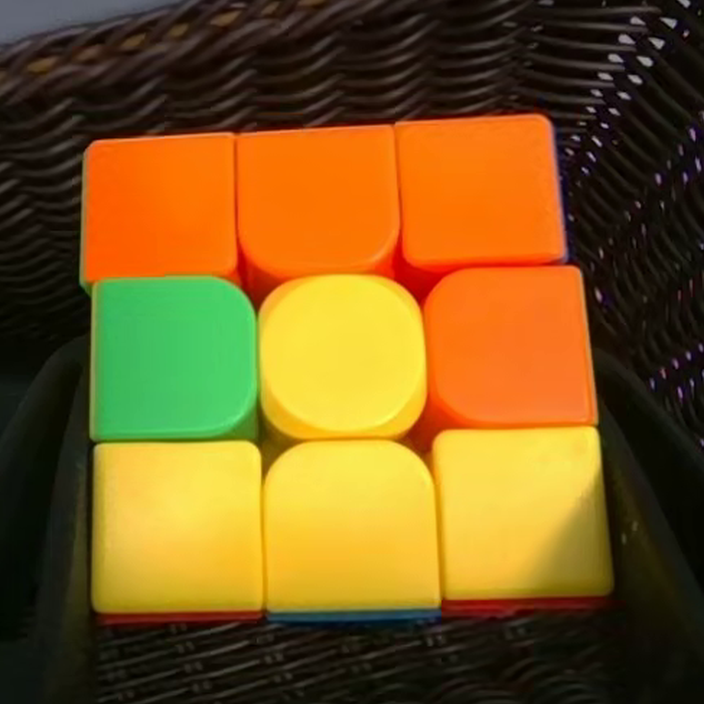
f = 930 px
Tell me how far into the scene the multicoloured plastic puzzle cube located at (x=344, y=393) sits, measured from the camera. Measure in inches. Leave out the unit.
4
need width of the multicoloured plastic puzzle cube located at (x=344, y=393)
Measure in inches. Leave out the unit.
2
